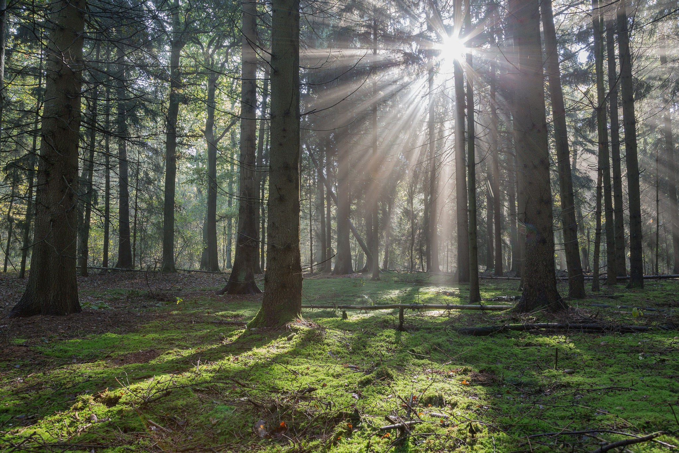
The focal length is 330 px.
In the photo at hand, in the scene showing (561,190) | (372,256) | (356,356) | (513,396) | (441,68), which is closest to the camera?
(513,396)

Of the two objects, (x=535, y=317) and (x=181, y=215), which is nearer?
(x=535, y=317)

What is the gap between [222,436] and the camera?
2.22 meters

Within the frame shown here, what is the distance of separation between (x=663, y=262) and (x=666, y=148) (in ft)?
41.0

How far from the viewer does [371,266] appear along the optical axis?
20.6 meters

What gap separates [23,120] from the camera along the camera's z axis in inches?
515

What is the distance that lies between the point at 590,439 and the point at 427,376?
1523mm

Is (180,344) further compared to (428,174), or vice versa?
(428,174)

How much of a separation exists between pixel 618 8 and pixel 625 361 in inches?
322

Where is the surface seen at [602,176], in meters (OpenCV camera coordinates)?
(7.96, -1.50, 10.05)

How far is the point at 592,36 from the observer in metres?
11.7

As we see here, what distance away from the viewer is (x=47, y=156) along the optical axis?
565 centimetres

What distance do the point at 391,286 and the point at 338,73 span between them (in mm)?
11842

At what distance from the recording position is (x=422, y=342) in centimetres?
472

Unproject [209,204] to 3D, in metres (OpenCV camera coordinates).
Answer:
(-7.39, -1.26, 18.83)

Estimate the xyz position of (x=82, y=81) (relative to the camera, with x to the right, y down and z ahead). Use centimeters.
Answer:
(-467, -262, 604)

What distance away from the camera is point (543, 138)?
6.60m

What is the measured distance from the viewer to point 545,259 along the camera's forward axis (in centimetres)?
632

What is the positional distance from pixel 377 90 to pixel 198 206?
3091cm

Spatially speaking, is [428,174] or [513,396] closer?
[513,396]

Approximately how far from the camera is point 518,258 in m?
14.9

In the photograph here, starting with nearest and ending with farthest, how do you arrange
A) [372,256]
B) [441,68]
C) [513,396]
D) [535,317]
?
1. [513,396]
2. [535,317]
3. [441,68]
4. [372,256]

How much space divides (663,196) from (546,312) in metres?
24.3
